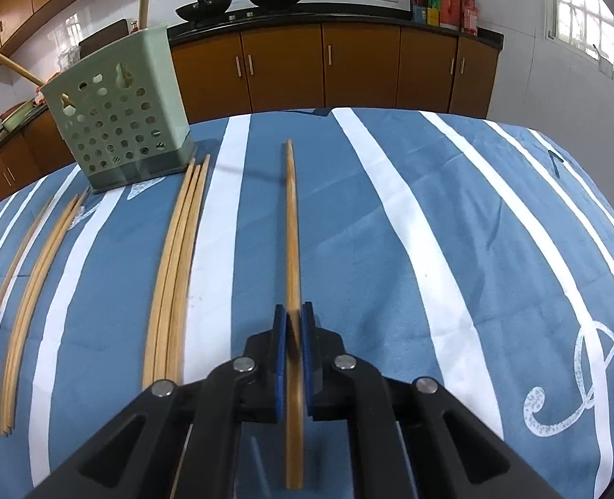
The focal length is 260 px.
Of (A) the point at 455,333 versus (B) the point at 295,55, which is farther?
(B) the point at 295,55

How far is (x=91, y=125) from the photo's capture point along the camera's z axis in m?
0.164

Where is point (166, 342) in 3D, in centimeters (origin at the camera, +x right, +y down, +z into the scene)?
(-7.4, 4.9, 11.9)

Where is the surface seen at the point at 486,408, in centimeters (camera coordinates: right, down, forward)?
(9.2, 7.9, 9.1)

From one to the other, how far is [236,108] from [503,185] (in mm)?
1304

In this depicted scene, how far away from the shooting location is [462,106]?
1.297 metres

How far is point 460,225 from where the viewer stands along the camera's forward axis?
0.171 m

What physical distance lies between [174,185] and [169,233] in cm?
7.2

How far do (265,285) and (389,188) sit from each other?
124 mm

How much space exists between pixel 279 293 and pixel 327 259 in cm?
3.5

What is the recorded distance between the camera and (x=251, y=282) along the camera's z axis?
147 mm

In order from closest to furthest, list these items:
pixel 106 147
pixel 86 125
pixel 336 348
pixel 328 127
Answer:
pixel 336 348, pixel 86 125, pixel 106 147, pixel 328 127

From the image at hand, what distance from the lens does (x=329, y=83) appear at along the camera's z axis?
3.798 ft

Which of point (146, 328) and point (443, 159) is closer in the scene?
point (146, 328)

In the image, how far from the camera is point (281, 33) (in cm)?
91.8

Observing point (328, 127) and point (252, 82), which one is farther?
point (252, 82)

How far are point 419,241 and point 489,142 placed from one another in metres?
0.254

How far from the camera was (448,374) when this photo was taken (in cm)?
10.7

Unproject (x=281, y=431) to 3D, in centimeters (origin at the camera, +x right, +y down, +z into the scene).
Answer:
(-1.0, 8.0, 9.6)

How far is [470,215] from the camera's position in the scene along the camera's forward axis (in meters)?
0.178

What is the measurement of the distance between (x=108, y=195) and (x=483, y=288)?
1.123 ft

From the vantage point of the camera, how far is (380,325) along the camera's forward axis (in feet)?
0.418

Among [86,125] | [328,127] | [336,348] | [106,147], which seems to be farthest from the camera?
[328,127]
